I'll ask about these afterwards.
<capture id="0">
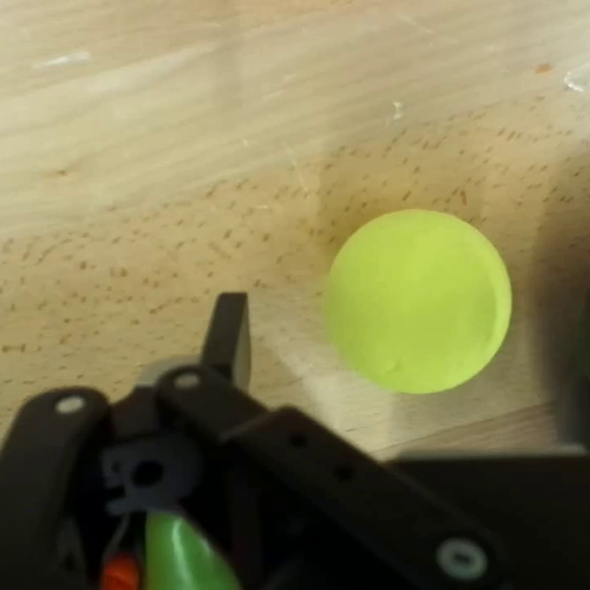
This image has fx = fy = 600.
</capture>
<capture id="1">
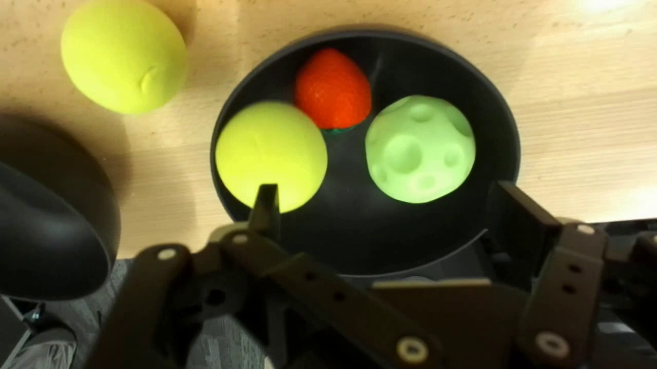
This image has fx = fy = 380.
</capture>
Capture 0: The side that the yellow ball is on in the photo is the right.
